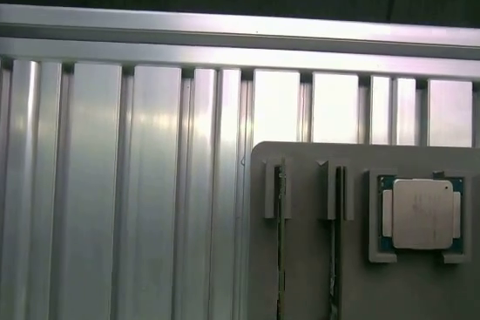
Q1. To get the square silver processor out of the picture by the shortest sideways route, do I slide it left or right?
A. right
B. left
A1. A

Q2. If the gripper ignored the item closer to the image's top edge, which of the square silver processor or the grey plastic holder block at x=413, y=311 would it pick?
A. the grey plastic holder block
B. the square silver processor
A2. A

